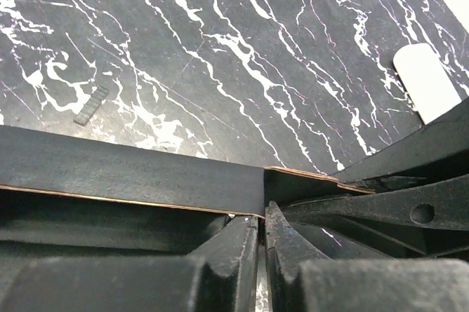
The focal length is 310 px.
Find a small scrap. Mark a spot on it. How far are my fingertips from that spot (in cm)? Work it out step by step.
Where the fingertips would meet: pixel (260, 207), depth ≈ 14.9 cm
Small scrap: pixel (92, 105), depth ≈ 19.2 cm
Forward = object depth − fingertip depth = 19.2 − 14.9 = 4.3 cm
Right of the fingertips ≈ -10.8 cm
Down from the fingertips ≈ -6.0 cm
Distance = √(forward² + right² + down²) = √(4.3² + (-10.8)² + (-6.0)²) = 13.1 cm
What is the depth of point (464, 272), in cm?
3.3
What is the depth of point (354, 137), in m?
0.284
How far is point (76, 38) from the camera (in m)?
0.201
